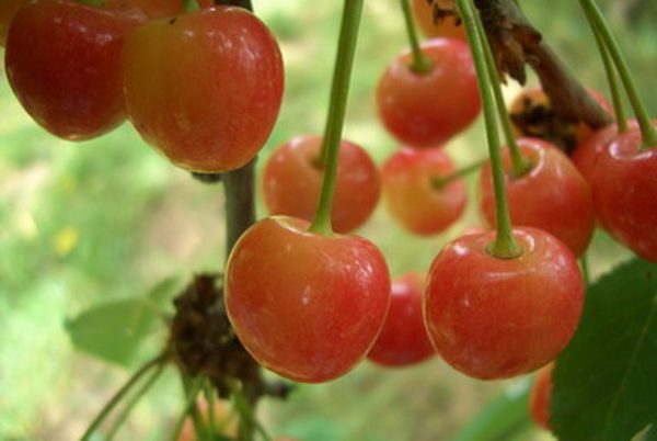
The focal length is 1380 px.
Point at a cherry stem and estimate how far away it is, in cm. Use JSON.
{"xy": [502, 108], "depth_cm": 22.4}
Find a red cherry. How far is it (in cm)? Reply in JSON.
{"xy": [304, 297], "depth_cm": 18.4}
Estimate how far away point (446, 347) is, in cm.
19.5
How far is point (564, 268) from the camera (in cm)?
19.3
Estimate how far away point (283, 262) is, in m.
0.186
